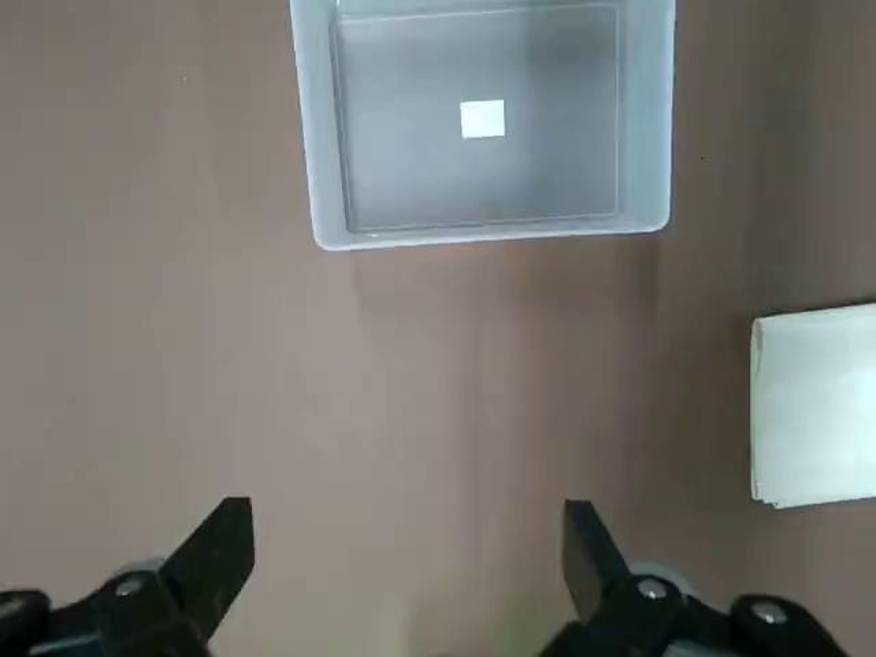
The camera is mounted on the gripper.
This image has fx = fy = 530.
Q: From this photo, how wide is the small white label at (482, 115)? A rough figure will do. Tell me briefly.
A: I'd estimate 4 cm.
